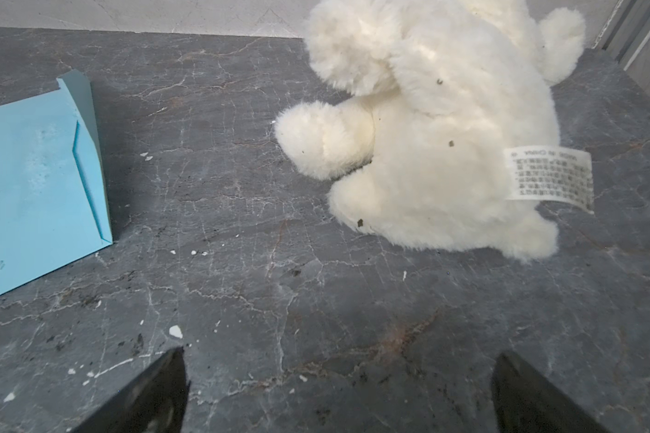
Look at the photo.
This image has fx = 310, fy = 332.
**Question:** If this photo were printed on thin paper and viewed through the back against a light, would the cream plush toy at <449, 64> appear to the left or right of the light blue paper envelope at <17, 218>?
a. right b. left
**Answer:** b. left

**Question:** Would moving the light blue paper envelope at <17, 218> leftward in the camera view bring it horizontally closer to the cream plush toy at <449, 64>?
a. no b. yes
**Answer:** a. no

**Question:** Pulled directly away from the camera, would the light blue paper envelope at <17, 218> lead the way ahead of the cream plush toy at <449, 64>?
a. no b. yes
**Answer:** b. yes

